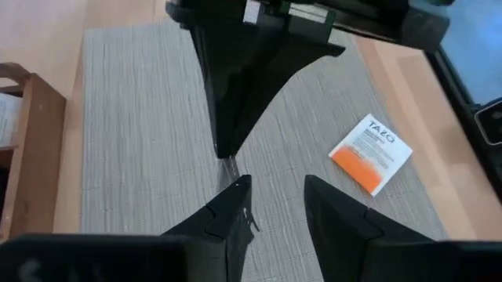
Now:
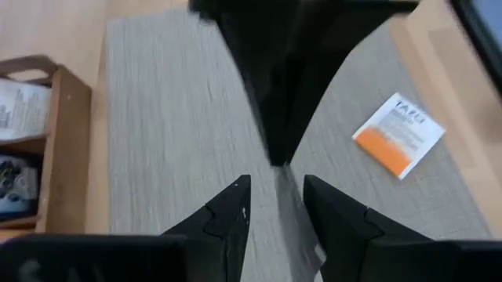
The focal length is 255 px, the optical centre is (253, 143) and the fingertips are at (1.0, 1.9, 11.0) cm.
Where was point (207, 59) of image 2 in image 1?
[188, 75]
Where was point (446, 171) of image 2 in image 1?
[414, 190]
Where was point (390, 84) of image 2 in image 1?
[364, 105]
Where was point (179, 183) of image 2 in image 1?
[156, 199]
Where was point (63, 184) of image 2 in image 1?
[28, 200]
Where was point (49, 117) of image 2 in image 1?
[18, 128]
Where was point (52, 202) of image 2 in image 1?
[15, 219]
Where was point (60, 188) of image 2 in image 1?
[26, 204]
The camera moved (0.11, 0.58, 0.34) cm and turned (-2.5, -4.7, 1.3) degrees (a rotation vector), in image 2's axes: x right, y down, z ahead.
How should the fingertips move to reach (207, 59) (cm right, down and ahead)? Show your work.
Same point in image 1: (188, 75)
Lens distortion: small
Without the rotation = (188, 75) rotated by (2.5, 4.7, -1.3) degrees = (208, 66)
Parallax in y = 66 - 59 = 7 px, too small to triangulate
Depth by eye ≈ 31.8 cm
Right of the camera = (x - centre x) * depth / focal length = (207 - 253) * 31.8 / 255 = -5.7 cm
Down from the camera = (y - centre y) * depth / focal length = (59 - 143) * 31.8 / 255 = -10.5 cm
From the fingertips = (right, down, depth) - fingertips = (-5.7, -10.5, 31.8) - (1.0, 1.9, 11.0) = (-6.7, -12.4, 20.8) cm
Would closing now pinch that exact spot? no
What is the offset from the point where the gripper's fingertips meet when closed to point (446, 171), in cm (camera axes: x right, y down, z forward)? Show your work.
Same point in image 1: (414, 190)
Lens distortion: small
Without the rotation = (414, 190) rotated by (2.5, 4.7, -1.3) degrees = (445, 177)
Parallax in y = 177 - 171 = 6 px, too small to triangulate
Depth by eye ≈ 25.5 cm
Right of the camera ≈ 19.6 cm
Down from the camera ≈ 2.9 cm
From the fingertips = (right, down, depth) - fingertips = (19.6, 2.9, 25.5) - (1.0, 1.9, 11.0) = (18.6, 1.0, 14.5) cm
Would closing now pinch that exact spot? no
